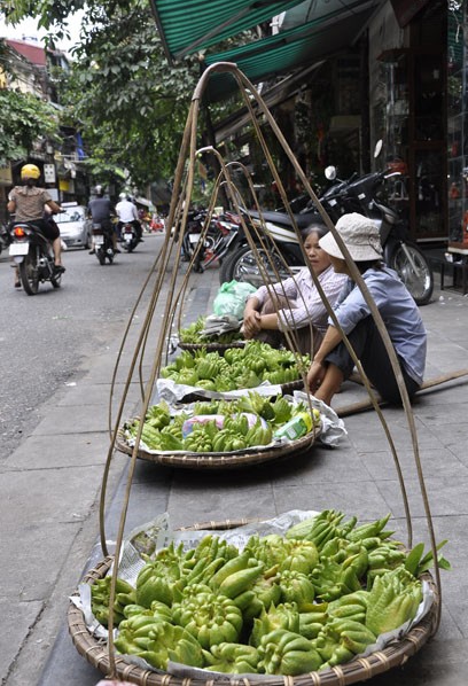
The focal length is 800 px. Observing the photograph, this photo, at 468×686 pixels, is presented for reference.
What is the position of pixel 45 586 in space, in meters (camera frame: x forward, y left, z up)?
(2.66, 0.63, -0.81)

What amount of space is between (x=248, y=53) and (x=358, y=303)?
6.49 meters

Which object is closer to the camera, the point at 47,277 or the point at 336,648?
the point at 336,648

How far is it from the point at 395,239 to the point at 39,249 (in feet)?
16.7

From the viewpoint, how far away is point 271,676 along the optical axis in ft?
5.41

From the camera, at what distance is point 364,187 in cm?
789

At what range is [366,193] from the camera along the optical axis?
310 inches

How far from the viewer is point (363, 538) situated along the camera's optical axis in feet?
7.37

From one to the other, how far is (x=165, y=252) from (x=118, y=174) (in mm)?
46235

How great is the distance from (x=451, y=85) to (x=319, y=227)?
3994mm

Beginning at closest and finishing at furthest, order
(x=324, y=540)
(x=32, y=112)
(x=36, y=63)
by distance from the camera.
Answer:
(x=324, y=540) → (x=32, y=112) → (x=36, y=63)

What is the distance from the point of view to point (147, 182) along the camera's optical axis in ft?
79.1

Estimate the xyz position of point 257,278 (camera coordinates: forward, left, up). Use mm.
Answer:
(8344, -245, 676)

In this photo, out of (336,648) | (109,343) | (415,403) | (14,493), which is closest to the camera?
(336,648)

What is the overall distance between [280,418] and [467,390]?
4.55 feet

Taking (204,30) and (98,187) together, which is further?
(98,187)

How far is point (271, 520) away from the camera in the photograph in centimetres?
251

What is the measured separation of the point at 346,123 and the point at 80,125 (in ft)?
28.5

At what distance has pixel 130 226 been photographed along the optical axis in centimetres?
1983

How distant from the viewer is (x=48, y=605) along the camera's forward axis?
8.29 feet

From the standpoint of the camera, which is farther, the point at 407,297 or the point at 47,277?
the point at 47,277

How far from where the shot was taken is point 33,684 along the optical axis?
6.90ft

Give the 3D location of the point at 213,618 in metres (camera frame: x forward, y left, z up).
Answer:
(1.83, 0.05, -0.63)
